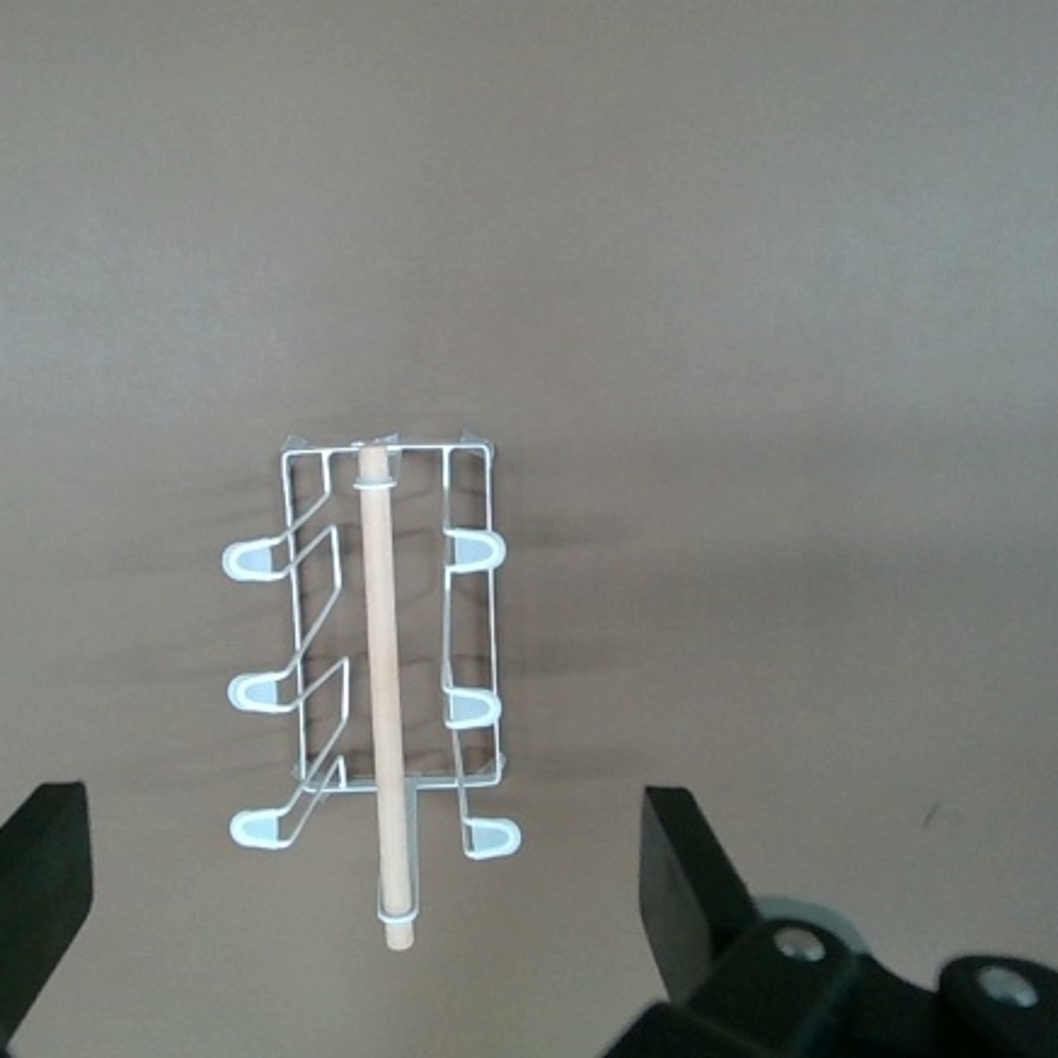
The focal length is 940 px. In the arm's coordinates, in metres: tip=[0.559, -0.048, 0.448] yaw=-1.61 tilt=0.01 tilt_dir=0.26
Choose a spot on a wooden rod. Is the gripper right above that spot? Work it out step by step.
Wooden rod: pixel (371, 458)
Where the gripper would land: (411, 528)
Offset right in the picture: about -0.014 m
Offset up in the picture: about 0.054 m
Picture right, in the arm's axes = (cos(yaw), sin(yaw)) = (cos(-1.61), sin(-1.61)) = (-0.039, -0.999)
Picture up, in the arm's axes = (-sin(yaw), cos(yaw)) = (0.999, -0.039)
Move = offset right * picture right + offset up * picture up = -0.014 * (-0.039, -0.999) + 0.054 * (0.999, -0.039) = (0.054, 0.012) m
Goal = tip + move = (0.559, -0.048) + (0.054, 0.012) = (0.613, -0.036) m
Length of the move = sqrt(0.054^2 + 0.012^2) = 0.055 m
Lined up (within 0.02 m)? 0.055 >= 0.02, so no
